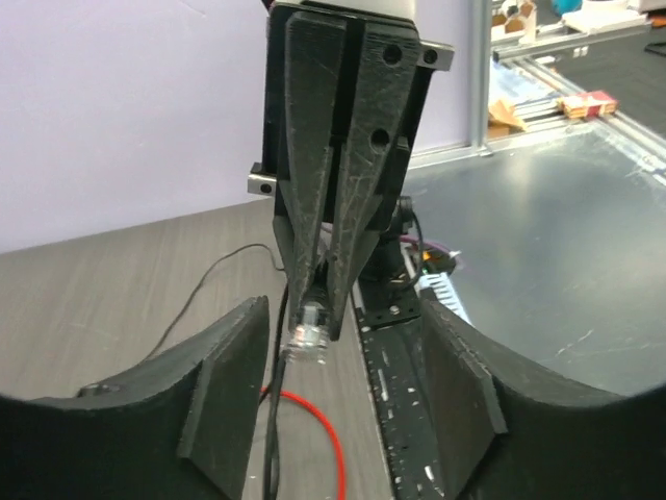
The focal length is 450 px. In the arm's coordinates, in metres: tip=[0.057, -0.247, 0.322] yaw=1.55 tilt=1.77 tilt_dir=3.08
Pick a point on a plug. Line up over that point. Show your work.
Plug: at (309, 333)
Where the gripper would land: below the picture
Gap right in the picture ≈ -0.014 m
Gap up in the picture ≈ 0.002 m
Picture right, in the arm's axes = (cos(yaw), sin(yaw)) = (cos(1.55), sin(1.55)) = (0.021, 1.000)
Picture up, in the arm's axes = (-sin(yaw), cos(yaw)) = (-1.000, 0.021)
Move = gap right * picture right + gap up * picture up = -0.014 * (0.021, 1.000) + 0.002 * (-1.000, 0.021) = (-0.002, -0.014) m
New position = tip + move = (0.057, -0.247) + (-0.002, -0.014) = (0.055, -0.261) m
Length of the move = sqrt((-0.002)^2 + (-0.014)^2) = 0.014 m
Already lined up (within 0.02 m)? 0.014 < 0.02, so yes
